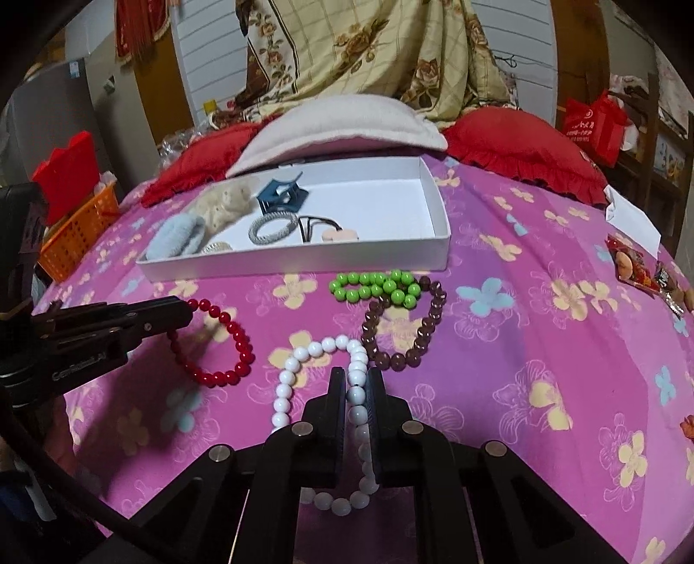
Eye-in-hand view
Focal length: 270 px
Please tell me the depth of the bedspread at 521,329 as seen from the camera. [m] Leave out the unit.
0.14
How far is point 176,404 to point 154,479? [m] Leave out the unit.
0.06
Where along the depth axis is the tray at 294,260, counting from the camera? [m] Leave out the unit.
0.22
